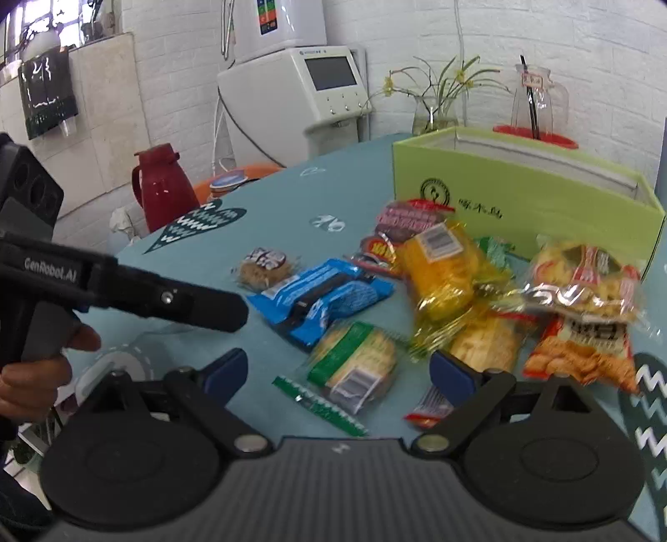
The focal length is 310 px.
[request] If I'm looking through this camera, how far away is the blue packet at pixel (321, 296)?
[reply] 0.218 m
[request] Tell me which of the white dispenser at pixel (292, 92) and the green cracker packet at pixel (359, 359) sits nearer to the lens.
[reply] the green cracker packet
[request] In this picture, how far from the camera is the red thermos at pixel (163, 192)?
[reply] 0.563 m
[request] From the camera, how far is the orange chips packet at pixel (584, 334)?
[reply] 0.153 m
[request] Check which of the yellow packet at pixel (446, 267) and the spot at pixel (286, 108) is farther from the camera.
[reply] the spot at pixel (286, 108)
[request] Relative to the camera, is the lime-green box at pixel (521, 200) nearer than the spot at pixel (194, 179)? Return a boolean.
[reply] true
